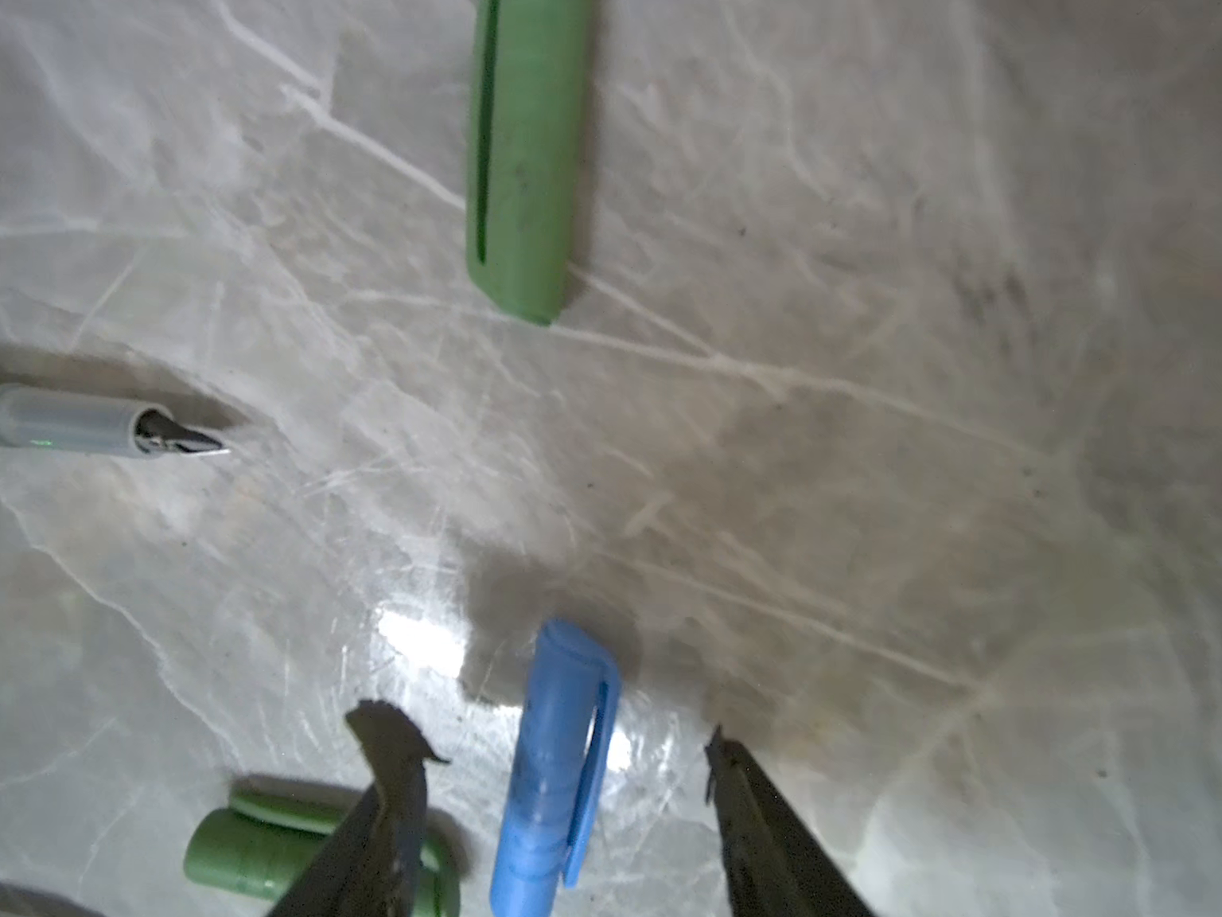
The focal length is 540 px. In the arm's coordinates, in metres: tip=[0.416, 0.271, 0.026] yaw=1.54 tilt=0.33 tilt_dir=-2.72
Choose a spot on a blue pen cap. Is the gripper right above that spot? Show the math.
Blue pen cap: pixel (574, 674)
Where the gripper would land: (562, 758)
Offset right in the picture ≈ 0.003 m
Offset up in the picture ≈ 0.014 m
Picture right, in the arm's axes = (cos(yaw), sin(yaw)) = (cos(1.54), sin(1.54)) = (0.031, 1.000)
Picture up, in the arm's axes = (-sin(yaw), cos(yaw)) = (-1.000, 0.031)
Move = offset right * picture right + offset up * picture up = 0.003 * (0.031, 1.000) + 0.014 * (-1.000, 0.031) = (-0.014, 0.003) m
Target = tip + move = (0.416, 0.271) + (-0.014, 0.003) = (0.402, 0.274) m
Length of the move = sqrt((-0.014)^2 + 0.003^2) = 0.014 m
Lined up (within 0.02 m)? 0.014 < 0.02, so yes
